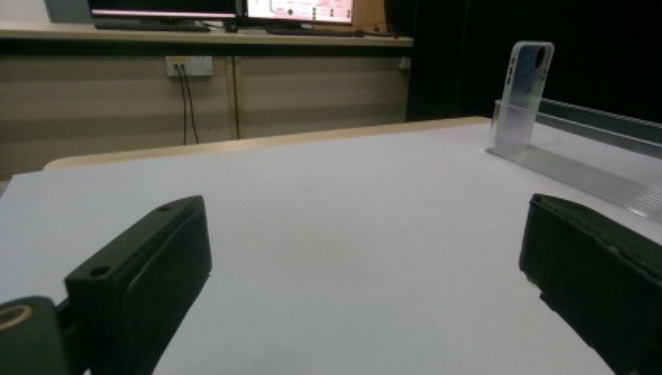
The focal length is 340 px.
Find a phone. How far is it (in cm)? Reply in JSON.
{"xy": [530, 61], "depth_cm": 45.7}
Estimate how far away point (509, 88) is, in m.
0.461
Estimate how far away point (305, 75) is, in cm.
162.7
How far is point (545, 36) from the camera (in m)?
1.112
